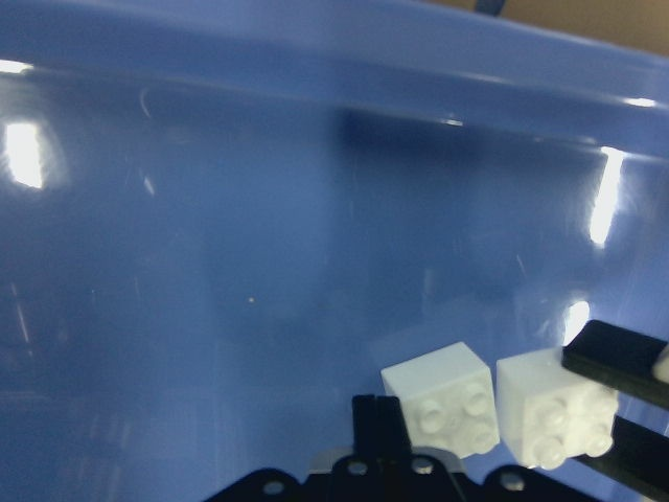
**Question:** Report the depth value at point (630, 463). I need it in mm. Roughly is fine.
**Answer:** 158

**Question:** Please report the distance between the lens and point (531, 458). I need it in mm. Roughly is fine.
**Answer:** 156

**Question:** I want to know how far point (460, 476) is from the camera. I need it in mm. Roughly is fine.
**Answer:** 117

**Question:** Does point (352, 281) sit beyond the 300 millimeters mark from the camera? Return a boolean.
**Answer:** false

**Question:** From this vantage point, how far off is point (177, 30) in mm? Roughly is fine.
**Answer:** 100

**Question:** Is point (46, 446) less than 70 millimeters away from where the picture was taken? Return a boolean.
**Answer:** false

